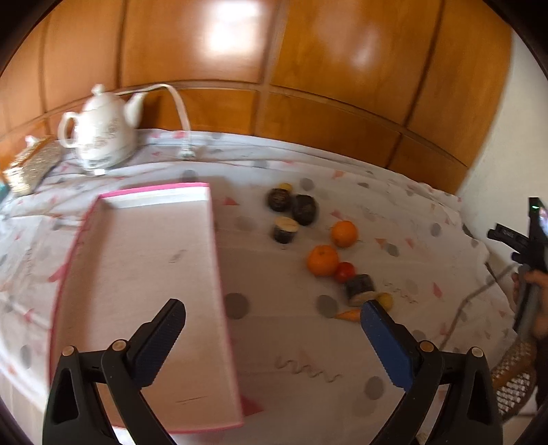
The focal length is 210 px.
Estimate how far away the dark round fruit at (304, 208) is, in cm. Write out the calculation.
Actual size ~ 4.9 cm
Opposite edges: (302, 225), (306, 195)
Size in pixels = sqrt((306 - 302)**2 + (225 - 195)**2) = 30 px
Depth = focal length * actual size / size in pixels = 210 * 4.9 / 30 = 34.3 cm
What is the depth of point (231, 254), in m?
0.257
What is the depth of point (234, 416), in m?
0.129
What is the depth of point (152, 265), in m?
0.217
